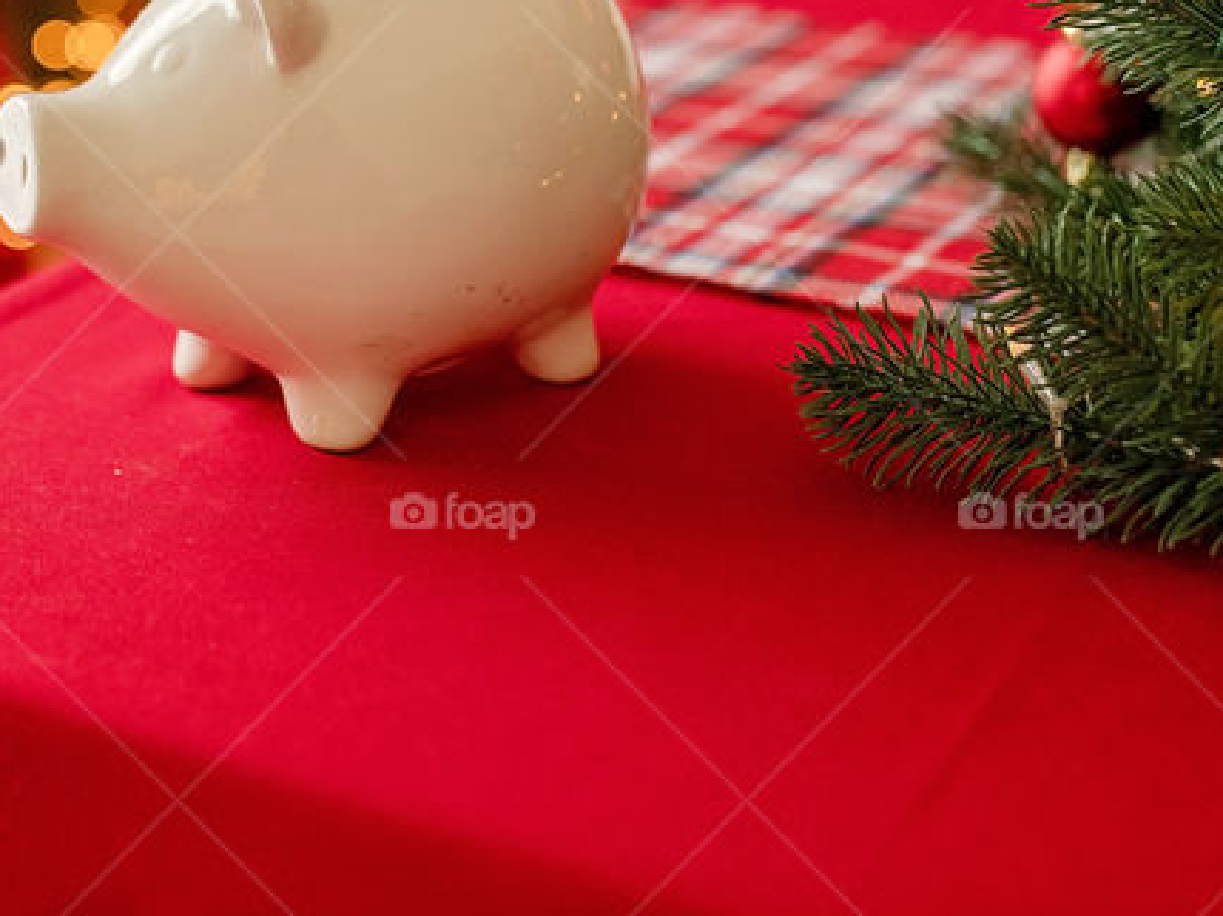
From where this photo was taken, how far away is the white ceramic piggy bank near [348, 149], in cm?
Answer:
75.3 cm
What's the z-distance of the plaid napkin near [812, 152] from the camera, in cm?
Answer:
94.0 cm
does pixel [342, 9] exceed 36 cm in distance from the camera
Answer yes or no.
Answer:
yes
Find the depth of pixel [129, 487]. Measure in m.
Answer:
0.766 m
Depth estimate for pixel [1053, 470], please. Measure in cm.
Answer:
74.7 cm
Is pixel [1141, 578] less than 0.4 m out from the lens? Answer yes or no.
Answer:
no
